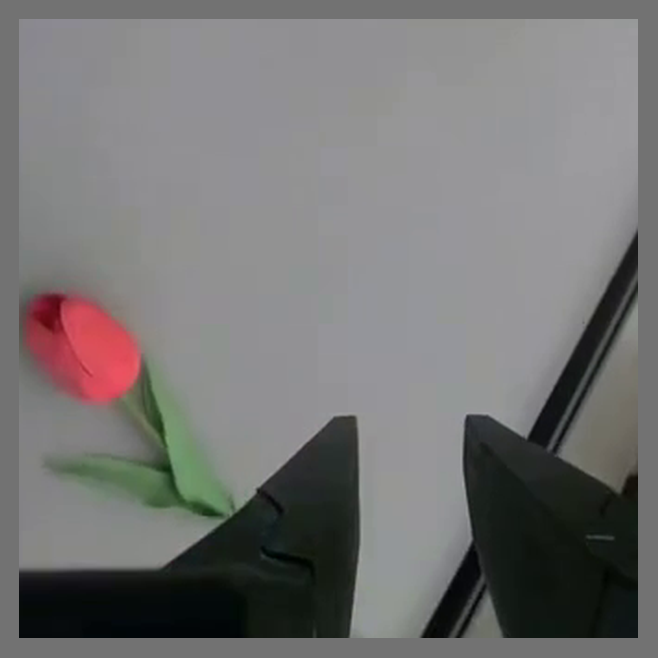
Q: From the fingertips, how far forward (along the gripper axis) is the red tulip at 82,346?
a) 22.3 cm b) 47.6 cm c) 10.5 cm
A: c
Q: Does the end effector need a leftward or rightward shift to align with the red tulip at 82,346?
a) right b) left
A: b
